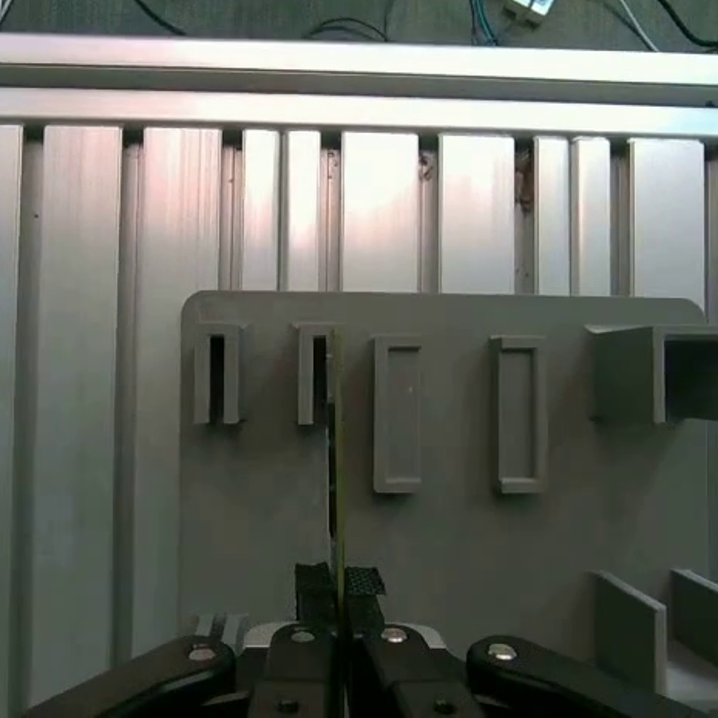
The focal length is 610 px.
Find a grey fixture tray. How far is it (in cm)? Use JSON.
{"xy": [525, 447], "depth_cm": 22.6}
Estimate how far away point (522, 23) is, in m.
1.099
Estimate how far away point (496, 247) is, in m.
0.245
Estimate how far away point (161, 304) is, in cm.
24.1
